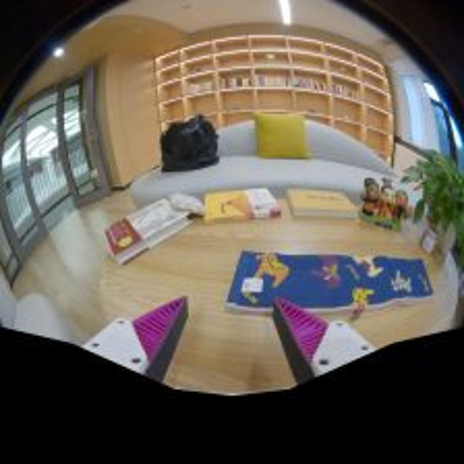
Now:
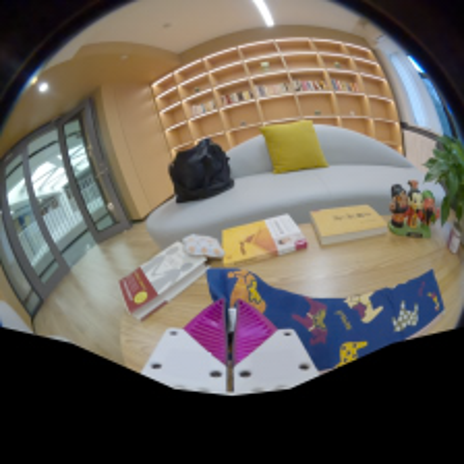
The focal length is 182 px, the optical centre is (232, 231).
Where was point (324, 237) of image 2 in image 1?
[296, 209]
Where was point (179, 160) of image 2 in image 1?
[171, 131]
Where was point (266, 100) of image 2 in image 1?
[263, 90]
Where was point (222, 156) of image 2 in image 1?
[212, 133]
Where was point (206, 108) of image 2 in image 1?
[203, 88]
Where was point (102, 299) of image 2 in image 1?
[77, 262]
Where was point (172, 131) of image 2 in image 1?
[166, 105]
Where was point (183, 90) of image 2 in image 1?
[185, 67]
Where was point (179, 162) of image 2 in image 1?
[171, 133]
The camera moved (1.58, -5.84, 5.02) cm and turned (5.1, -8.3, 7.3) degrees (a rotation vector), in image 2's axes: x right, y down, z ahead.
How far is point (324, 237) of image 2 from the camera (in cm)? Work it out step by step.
Same point in image 1: (296, 209)
Lens distortion: too large to triangulate
Estimated depth ≈ 38.2 cm
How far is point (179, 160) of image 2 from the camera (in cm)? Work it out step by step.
Same point in image 1: (171, 131)
Lens distortion: too large to triangulate
Estimated depth ≈ 90.9 cm
